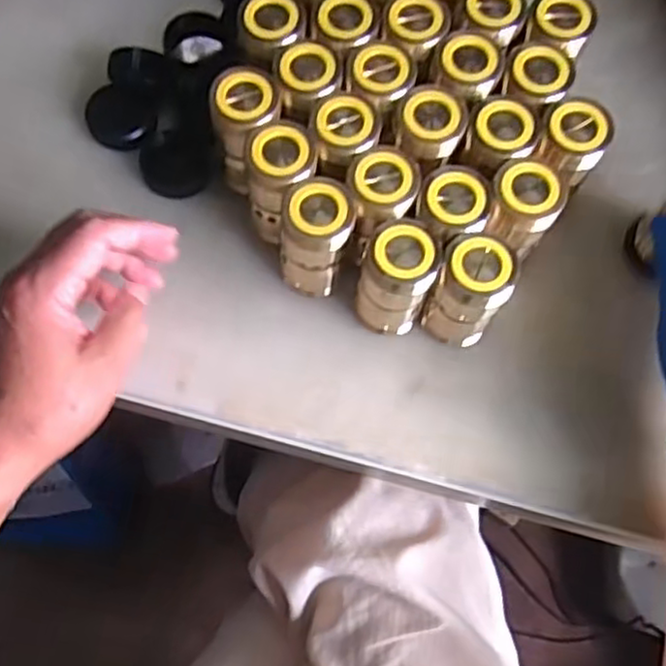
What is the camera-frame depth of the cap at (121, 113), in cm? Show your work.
Opposite edges: (84, 114), (157, 115)
Actual span across the view ≈ 4.7 cm
Span in the image = sqrt((157 - 84)^2 + (115 - 114)^2) = 73 px
Focal length ≈ 700 px
Depth = focal length * actual span / span in the image = 700 * 4.7 / 73 = 45.1 cm
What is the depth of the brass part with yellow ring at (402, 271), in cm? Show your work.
Opposite edges: (418, 222), (367, 328)
Actual span across the view ≈ 6.8 cm
Span in the image = sqrt((418 - 367)^2 + (328 - 222)^2) = 118 px
Depth = focal length * actual span / span in the image = 700 * 6.8 / 118 = 40.3 cm
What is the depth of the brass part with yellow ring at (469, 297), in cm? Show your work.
Opposite edges: (491, 236), (451, 344)
Actual span across the view ≈ 6.6 cm
Span in the image = sqrt((491 - 451)^2 + (344 - 236)^2) = 115 px
Depth = focal length * actual span / span in the image = 700 * 6.6 / 115 = 40.2 cm
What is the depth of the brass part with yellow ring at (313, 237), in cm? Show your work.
Opposite edges: (330, 179), (294, 289)
Actual span across the view ≈ 6.8 cm
Span in the image = sqrt((330 - 294)^2 + (289 - 179)^2) = 116 px
Depth = focal length * actual span / span in the image = 700 * 6.8 / 116 = 41.0 cm
